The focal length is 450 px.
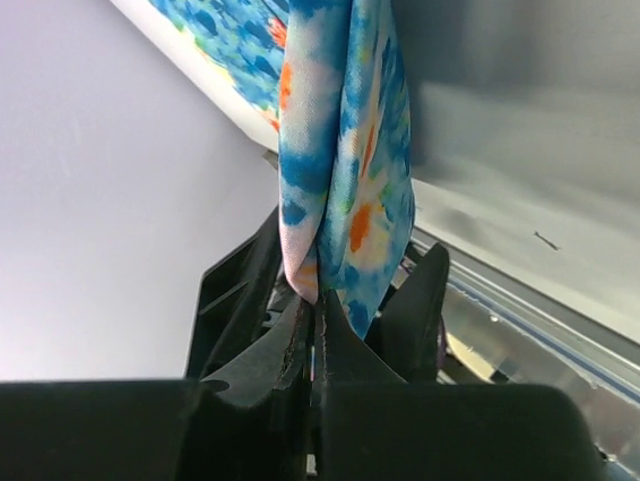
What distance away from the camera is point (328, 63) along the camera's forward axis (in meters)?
0.103

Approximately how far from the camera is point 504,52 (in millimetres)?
109

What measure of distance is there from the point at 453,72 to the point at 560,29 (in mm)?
45

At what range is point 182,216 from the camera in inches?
29.10

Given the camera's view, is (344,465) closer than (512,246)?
Yes

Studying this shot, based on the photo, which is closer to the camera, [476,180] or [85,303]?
[476,180]

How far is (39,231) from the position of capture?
656 millimetres

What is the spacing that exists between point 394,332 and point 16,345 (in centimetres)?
68.0

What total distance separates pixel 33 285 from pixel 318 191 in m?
0.708

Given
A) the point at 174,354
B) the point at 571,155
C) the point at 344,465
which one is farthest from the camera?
the point at 174,354

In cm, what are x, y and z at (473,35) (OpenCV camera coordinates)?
(3.9, -5.3, 11.3)

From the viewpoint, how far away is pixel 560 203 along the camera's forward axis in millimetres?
152

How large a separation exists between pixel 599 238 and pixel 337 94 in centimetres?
10.9

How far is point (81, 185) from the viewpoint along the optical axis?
0.659 m

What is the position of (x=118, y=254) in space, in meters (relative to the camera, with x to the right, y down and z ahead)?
(-0.320, 0.021, 0.716)

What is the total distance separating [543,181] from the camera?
0.488ft

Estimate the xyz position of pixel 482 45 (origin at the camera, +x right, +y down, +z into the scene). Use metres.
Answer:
(0.042, -0.050, 0.114)

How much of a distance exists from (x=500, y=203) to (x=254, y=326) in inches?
4.82

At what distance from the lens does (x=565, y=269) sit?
20.2 centimetres

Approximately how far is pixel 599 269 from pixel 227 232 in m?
0.667

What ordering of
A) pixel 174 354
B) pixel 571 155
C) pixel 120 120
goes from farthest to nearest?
1. pixel 174 354
2. pixel 120 120
3. pixel 571 155

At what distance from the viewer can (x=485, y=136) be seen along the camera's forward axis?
0.153m

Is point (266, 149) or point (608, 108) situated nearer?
point (608, 108)
